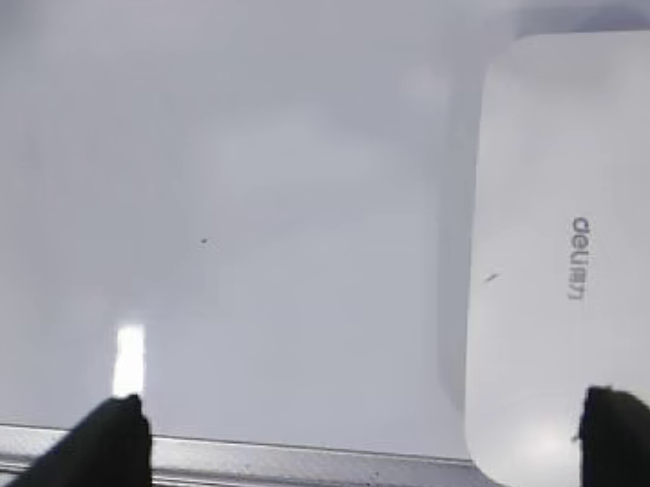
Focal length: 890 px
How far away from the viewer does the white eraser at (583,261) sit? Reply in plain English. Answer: The depth of the white eraser at (583,261) is 23.8 centimetres.
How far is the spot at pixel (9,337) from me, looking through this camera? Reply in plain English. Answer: Looking through the camera, the spot at pixel (9,337) is about 34.5 centimetres away.
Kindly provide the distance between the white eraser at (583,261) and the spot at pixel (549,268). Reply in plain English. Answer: The spot at pixel (549,268) lies at a distance from the white eraser at (583,261) of about 0.9 centimetres.
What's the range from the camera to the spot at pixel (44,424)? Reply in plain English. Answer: The spot at pixel (44,424) sits 33.6 centimetres from the camera.
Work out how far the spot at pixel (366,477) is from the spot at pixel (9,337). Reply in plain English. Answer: From the spot at pixel (366,477) to the spot at pixel (9,337) it is 15.0 centimetres.
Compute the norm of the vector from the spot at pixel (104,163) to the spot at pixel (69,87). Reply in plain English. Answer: The Euclidean distance from the spot at pixel (104,163) to the spot at pixel (69,87) measures 3.4 centimetres.
